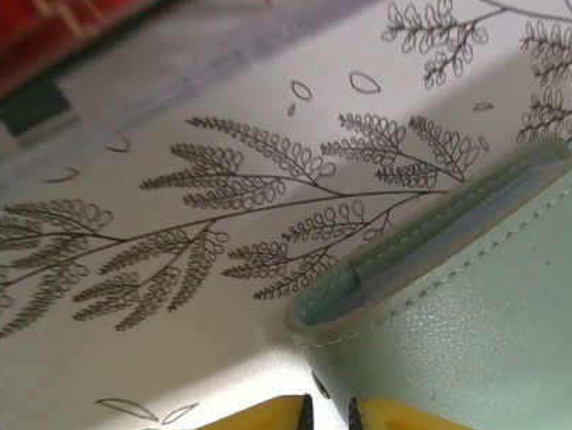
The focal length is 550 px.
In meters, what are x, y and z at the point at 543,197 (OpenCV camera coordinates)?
(0.044, -0.003, 0.091)

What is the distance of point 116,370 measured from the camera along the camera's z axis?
0.100 metres

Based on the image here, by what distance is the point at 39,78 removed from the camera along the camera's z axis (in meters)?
0.053

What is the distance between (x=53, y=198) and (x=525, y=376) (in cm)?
8.9

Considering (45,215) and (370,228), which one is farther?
(370,228)

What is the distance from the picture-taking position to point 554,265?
0.308ft

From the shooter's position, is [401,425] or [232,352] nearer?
[401,425]

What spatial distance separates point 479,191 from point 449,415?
4.6 cm

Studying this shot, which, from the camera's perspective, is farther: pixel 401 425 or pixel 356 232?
pixel 356 232

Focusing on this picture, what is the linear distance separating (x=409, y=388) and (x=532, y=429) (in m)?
0.030

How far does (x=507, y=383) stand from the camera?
3.82 inches

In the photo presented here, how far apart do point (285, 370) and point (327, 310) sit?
0.67 inches

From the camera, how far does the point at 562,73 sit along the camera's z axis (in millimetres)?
121

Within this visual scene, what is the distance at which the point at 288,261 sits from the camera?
10.7cm

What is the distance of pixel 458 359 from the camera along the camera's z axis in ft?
0.306

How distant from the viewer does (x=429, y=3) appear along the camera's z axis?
4.20 inches

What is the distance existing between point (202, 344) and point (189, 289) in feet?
0.038

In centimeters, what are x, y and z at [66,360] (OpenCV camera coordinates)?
(-3.8, 2.6, 9.7)

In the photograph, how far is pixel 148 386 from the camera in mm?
103

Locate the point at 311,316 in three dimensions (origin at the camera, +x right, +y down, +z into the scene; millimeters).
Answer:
(5, 19, 104)
